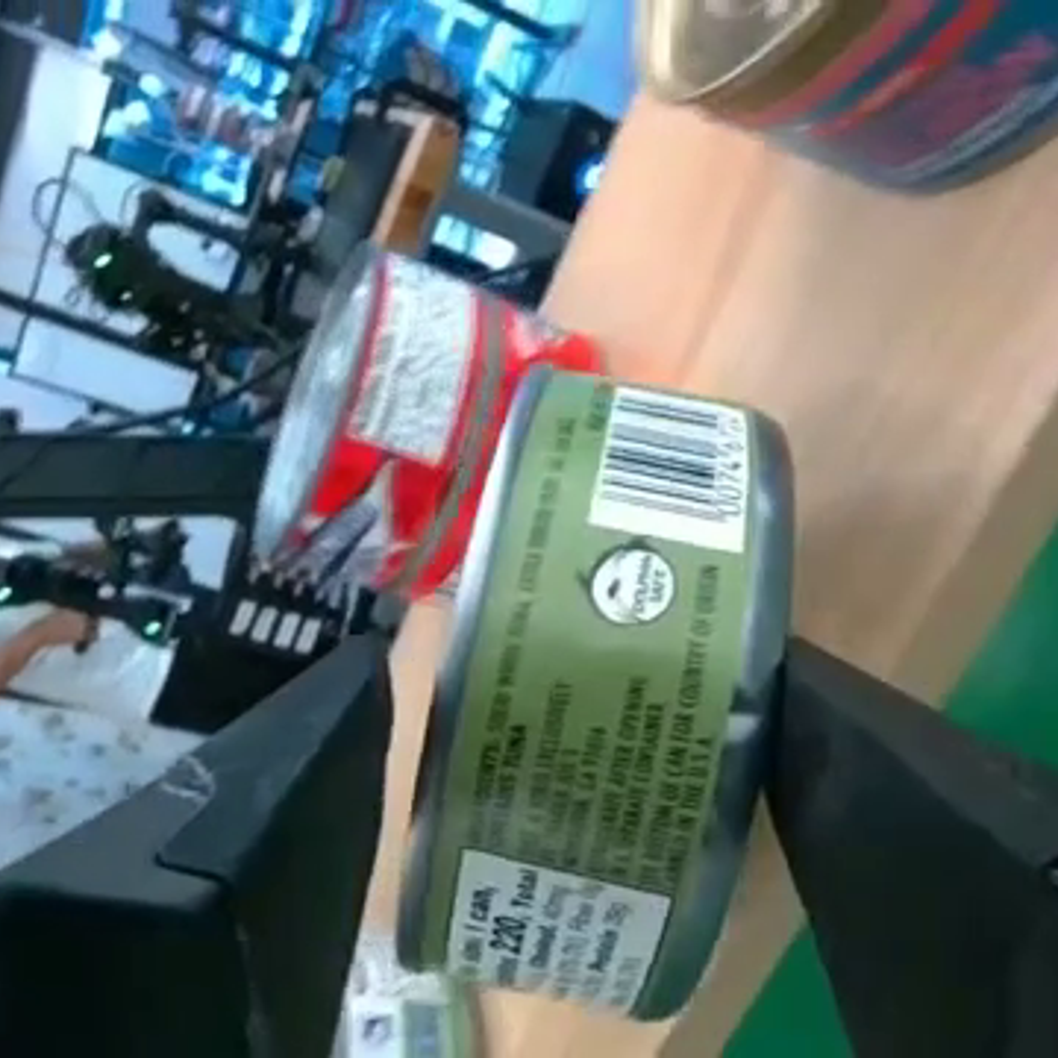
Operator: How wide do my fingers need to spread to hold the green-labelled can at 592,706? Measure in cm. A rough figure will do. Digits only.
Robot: 3
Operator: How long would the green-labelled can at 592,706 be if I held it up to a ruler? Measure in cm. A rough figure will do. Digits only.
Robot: 7
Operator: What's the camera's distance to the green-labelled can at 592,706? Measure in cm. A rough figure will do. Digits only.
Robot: 10
